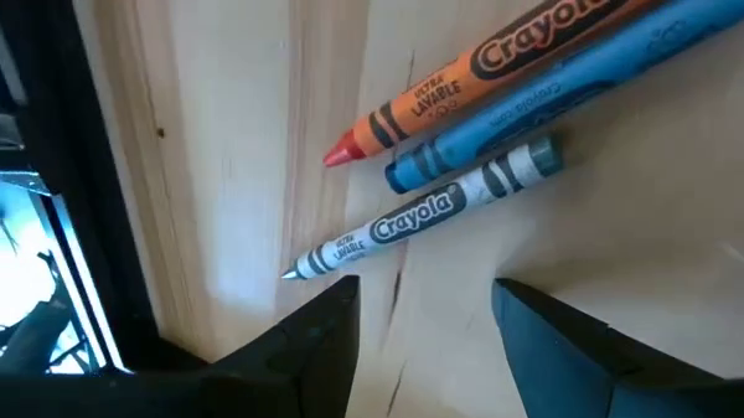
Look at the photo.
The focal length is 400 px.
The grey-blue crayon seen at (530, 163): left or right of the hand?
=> Right, that's it.
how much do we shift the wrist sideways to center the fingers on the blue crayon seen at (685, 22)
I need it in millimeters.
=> It comes to 33 mm to the right.
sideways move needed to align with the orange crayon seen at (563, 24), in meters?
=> 0.017 m to the right to line up with the orange crayon seen at (563, 24).
